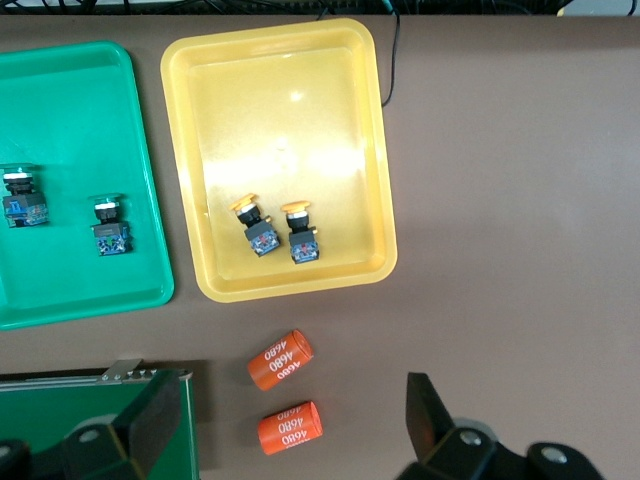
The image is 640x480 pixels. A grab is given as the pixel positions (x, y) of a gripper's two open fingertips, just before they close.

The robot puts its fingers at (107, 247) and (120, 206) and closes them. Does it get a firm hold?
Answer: No

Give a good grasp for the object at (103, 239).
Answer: [[82, 221], [148, 232]]

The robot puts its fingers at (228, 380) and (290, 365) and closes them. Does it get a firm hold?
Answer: No

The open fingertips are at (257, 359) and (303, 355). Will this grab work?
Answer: No

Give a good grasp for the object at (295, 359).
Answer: [[266, 339], [294, 375]]

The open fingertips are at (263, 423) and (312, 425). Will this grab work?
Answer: No

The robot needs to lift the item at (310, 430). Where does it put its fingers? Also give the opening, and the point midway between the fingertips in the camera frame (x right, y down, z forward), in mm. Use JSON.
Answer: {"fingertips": [[291, 393], [310, 445]], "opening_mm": 84, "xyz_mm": [-31, 255, 551]}

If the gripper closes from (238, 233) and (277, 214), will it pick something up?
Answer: Yes

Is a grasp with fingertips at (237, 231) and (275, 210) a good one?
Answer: Yes

